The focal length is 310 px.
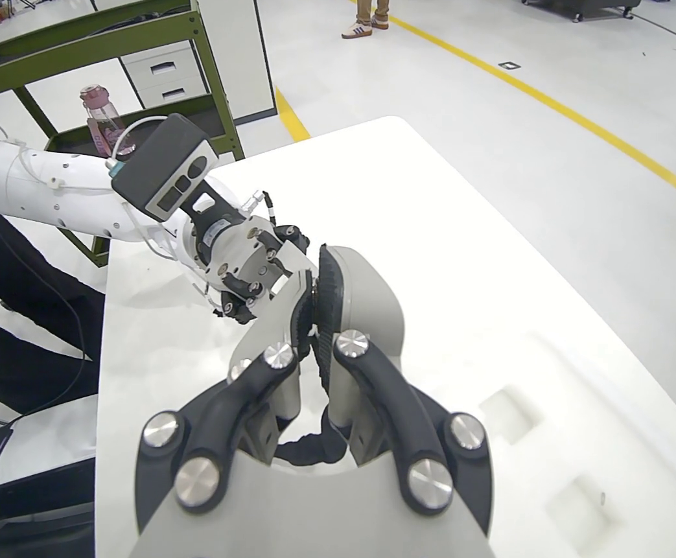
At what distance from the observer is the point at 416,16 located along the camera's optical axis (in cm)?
291.2

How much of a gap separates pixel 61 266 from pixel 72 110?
5.642 ft

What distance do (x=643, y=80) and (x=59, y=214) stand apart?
3138 mm

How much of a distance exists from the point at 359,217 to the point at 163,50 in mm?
1723

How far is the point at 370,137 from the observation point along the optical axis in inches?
24.15

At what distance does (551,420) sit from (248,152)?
180.6 cm

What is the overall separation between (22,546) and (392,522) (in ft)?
2.847

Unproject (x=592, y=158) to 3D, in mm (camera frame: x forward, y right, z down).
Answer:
(1495, 1253, -593)

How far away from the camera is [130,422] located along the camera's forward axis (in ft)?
1.137

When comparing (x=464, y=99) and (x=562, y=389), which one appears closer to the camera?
(x=562, y=389)

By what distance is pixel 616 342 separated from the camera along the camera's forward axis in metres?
0.353

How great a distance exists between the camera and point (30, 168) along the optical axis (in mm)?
291

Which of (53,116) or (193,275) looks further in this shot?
(53,116)

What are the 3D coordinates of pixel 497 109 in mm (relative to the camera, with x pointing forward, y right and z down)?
(1801, 936, -1000)

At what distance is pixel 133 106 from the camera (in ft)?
6.871

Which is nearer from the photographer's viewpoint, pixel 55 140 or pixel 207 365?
pixel 207 365

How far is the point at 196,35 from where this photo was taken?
727 millimetres

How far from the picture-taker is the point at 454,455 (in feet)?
0.225

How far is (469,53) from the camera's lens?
229.5cm

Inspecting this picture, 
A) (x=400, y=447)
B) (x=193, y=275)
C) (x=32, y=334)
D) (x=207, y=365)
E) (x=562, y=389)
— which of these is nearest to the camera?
(x=400, y=447)

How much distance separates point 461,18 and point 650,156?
2.305 metres

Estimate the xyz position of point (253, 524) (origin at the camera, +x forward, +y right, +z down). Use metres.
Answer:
(0.052, -0.014, 0.042)

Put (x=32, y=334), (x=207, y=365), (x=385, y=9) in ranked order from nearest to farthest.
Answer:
1. (x=207, y=365)
2. (x=32, y=334)
3. (x=385, y=9)
